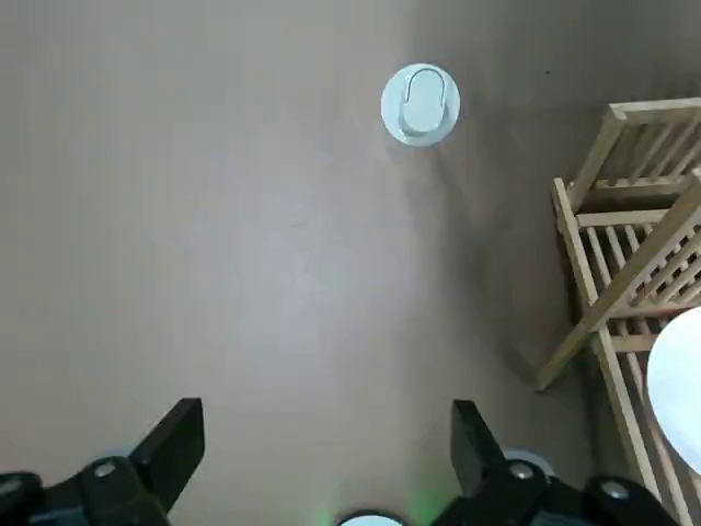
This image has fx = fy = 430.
Operator: how far is the hand from the rack located at (630, 285) at the finger tips
In cm, please. Return JSON.
Robot: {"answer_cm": 33.3}
